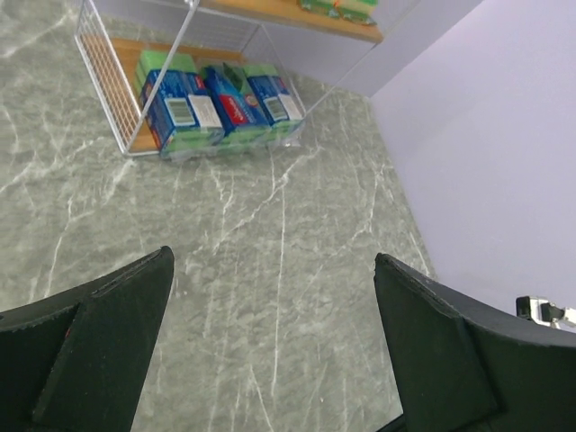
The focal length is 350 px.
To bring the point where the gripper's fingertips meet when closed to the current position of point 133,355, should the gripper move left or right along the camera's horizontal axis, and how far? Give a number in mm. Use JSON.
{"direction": "left", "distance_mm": 44}

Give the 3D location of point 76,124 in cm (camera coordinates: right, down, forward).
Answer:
(-26.9, -12.0, 44.5)

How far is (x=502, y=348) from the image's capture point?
61 mm

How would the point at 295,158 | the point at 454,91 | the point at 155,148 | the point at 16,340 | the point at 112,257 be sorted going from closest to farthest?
the point at 16,340 < the point at 112,257 < the point at 155,148 < the point at 295,158 < the point at 454,91

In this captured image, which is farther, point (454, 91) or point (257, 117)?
point (454, 91)

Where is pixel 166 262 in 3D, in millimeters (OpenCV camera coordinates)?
(-49, 18, 143)

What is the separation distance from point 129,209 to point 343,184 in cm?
43.1

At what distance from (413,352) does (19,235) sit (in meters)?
0.408

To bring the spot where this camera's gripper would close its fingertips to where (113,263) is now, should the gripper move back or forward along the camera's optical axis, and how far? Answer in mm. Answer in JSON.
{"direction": "forward", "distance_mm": 257}

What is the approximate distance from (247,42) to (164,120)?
321 mm

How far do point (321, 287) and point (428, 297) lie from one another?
19.45 inches

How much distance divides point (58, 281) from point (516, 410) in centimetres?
41.6

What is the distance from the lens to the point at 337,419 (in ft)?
1.632

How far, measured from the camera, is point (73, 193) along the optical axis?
1.344 ft

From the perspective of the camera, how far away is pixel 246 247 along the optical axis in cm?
52.5

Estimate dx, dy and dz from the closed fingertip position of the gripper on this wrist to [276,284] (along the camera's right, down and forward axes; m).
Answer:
(-0.009, 0.082, 0.380)

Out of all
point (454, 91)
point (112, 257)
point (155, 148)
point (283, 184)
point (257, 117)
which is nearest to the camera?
point (112, 257)

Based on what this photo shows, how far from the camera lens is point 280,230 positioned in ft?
1.891

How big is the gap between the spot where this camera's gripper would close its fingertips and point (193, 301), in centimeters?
32.7

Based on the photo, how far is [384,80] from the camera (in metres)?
0.914

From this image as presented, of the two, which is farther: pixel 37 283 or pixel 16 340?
pixel 37 283

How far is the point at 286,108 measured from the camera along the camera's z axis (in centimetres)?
58.3

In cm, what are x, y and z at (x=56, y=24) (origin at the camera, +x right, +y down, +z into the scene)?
(-32.1, -26.9, 48.5)

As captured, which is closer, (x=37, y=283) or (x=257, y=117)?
(x=37, y=283)

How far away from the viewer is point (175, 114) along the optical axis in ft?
1.453

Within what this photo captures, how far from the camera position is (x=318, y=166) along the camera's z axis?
2.311 ft

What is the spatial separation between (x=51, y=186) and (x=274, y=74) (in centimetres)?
38.4
